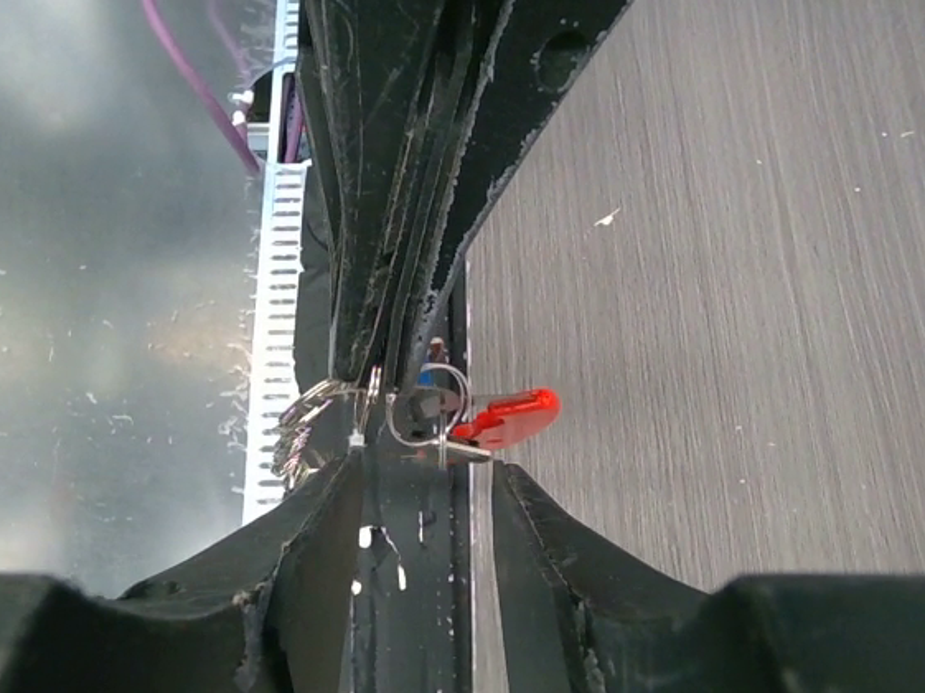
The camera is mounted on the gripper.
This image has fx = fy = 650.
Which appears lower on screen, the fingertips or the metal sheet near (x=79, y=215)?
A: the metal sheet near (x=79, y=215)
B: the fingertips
B
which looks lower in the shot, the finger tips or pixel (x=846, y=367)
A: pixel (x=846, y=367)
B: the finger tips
B
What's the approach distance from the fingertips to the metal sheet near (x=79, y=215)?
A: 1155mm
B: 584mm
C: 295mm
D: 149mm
C
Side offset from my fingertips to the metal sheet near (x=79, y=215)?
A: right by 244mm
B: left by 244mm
B
